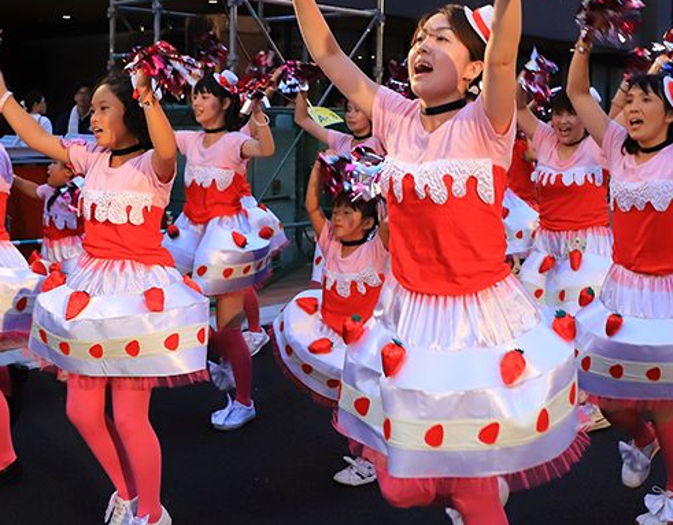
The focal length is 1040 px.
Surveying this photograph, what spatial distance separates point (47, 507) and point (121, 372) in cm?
105

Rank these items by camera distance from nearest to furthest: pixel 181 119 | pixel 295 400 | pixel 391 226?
pixel 391 226
pixel 295 400
pixel 181 119

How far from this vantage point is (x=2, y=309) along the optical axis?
5.05m

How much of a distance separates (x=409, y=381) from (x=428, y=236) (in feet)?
1.52

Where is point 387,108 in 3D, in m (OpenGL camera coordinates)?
(0.17, 0.50, -3.36)

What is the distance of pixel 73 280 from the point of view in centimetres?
428

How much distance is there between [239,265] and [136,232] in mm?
2138

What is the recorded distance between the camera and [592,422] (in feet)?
19.0

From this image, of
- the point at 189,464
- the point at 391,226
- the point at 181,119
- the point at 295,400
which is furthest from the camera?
the point at 181,119

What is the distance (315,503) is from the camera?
4792mm

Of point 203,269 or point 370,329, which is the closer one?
point 370,329

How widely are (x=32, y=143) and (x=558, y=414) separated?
253 cm

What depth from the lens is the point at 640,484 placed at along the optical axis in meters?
4.94

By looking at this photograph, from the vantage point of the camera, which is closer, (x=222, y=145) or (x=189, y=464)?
(x=189, y=464)

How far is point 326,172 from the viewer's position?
512 cm

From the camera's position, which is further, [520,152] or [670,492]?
[520,152]

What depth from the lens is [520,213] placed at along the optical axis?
780cm

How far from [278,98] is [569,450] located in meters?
11.9

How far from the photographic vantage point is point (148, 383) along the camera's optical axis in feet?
13.6

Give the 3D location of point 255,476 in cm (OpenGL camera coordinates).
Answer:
(-40, -105, -518)

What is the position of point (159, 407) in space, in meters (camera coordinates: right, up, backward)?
(-1.07, -0.88, -6.39)

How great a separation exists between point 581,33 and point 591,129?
537 millimetres

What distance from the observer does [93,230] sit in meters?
4.29
